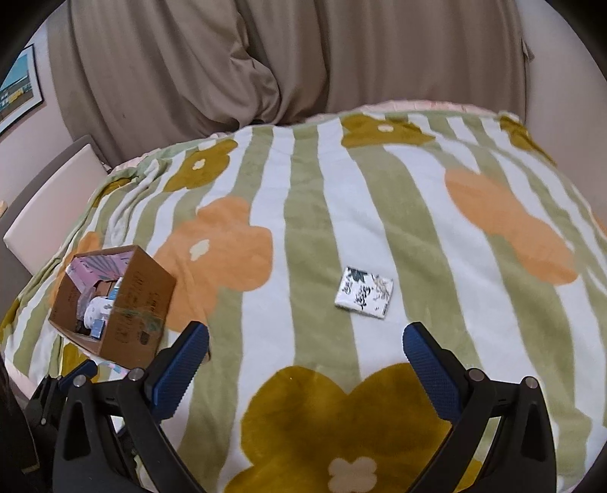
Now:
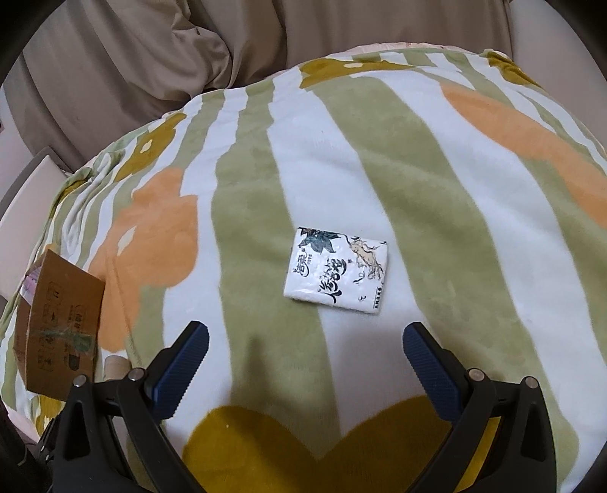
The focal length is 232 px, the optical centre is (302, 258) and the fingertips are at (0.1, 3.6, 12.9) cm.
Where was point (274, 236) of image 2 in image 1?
[327, 268]
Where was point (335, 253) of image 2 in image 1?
[365, 282]
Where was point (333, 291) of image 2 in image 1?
[362, 303]
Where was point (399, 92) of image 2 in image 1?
[415, 179]
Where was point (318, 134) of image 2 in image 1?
[360, 205]
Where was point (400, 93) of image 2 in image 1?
[416, 180]
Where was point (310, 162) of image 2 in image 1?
[353, 224]
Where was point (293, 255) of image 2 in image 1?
[342, 282]
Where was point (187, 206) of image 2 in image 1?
[261, 236]
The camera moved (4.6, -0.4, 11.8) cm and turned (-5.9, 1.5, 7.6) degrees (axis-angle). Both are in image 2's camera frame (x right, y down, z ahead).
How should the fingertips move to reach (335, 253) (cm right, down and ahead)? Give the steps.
Same point in image 1: (365, 282)
Lens distortion: too large to triangulate
Depth ≈ 14.3 cm
Right of the camera = (x − centre x) × depth ÷ focal length = (335 − 302) × 14.3 ÷ 232 = 2.0 cm
Down from the camera = (y − centre y) × depth ÷ focal length = (253 − 258) × 14.3 ÷ 232 = -0.3 cm
Offset = (right, down, depth) − fingertips = (2.0, -0.3, 14.3) − (0.1, 3.6, 12.9) = (1.9, -3.9, 1.4) cm
Between the fingers? no
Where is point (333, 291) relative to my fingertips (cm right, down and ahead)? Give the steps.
Same point in image 1: (362, 303)
Lens distortion: too large to triangulate
Depth ≈ 13.9 cm
Right of the camera = (x − centre x) × depth ÷ focal length = (333 − 302) × 13.9 ÷ 232 = 1.9 cm
Down from the camera = (y − centre y) × depth ÷ focal length = (291 − 258) × 13.9 ÷ 232 = 2.0 cm
Offset = (right, down, depth) − fingertips = (1.9, 2.0, 13.9) − (0.1, 3.6, 12.9) = (1.8, -1.6, 1.0) cm
Between the fingers? maybe
